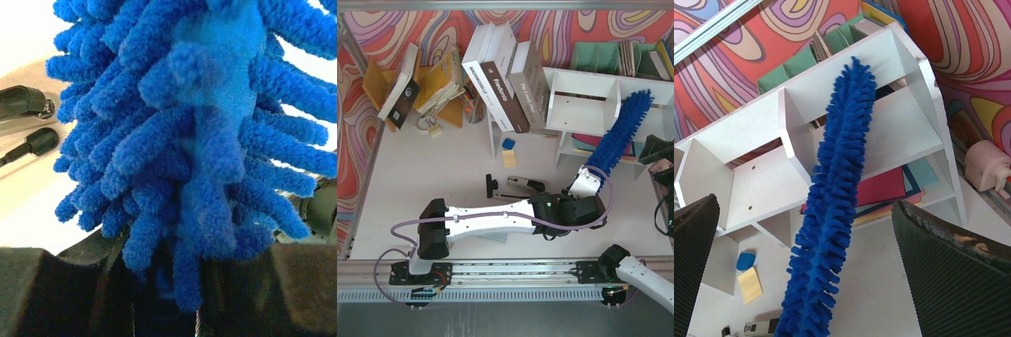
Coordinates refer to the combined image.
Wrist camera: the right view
[request] What lateral offset do the fingertips have to make up to be aligned with the bookshelf seen at (759, 185), in m? No need to be exact.
[reply] 0.09 to the left
[request] How much further along its pointing direction must the tool tip go to reach the level of the bookshelf seen at (759, 185), in m? No need to be exact. Digits only.
[reply] 0.22
